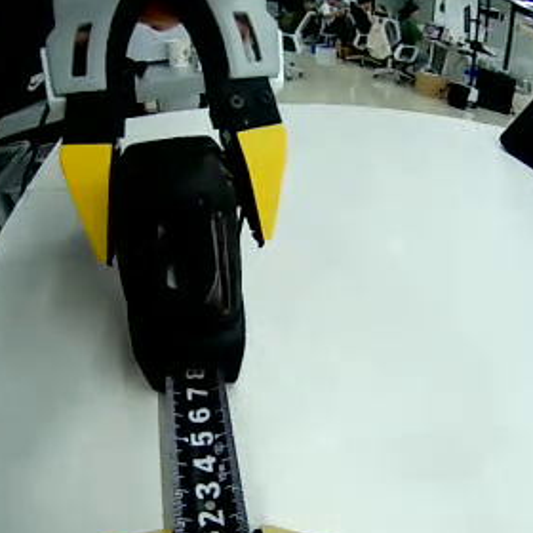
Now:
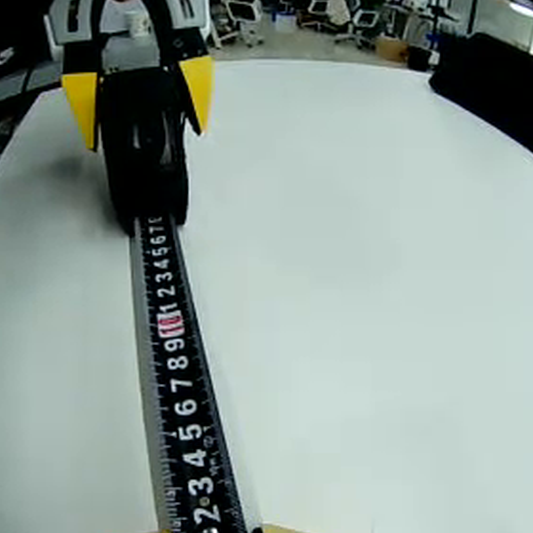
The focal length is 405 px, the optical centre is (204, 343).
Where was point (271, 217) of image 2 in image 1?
[352, 368]
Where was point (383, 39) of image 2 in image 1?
[423, 74]
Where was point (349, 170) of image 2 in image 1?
[441, 280]
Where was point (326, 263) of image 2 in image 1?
[422, 452]
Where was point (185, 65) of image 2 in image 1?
[246, 137]
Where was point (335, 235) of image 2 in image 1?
[433, 399]
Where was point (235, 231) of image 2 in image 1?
[304, 392]
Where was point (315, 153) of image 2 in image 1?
[398, 251]
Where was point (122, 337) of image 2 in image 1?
out of view
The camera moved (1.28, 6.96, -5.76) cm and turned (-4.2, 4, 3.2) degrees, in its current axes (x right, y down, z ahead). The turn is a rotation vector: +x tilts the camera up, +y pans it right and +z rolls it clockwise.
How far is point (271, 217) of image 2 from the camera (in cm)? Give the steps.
Same point in image 1: (352, 368)
Lens distortion: too large to triangulate
Depth by eye ≈ 23.0 cm
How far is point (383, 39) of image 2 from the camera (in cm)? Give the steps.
Same point in image 1: (423, 74)
Lens distortion: too large to triangulate
Depth by eye ≈ 312.1 cm
